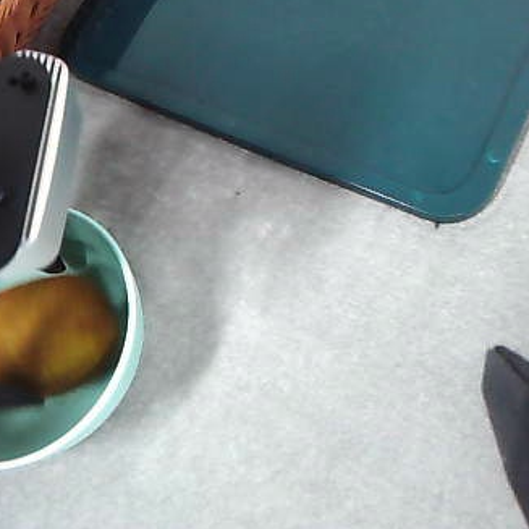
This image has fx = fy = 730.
[request] which direction should the robot hand go, and how much, to face the bowl at (15, 434) straight on
[reply] 10.0 cm to the left and 14.9 cm down in the end effector's frame.
[request] i need the depth for the bowl at (15, 434)
[reply] Estimated at 33.2 cm.
[request] How far apart are the fingertips and the brownish-yellow fruit?
[reply] The gap is 22.8 cm.
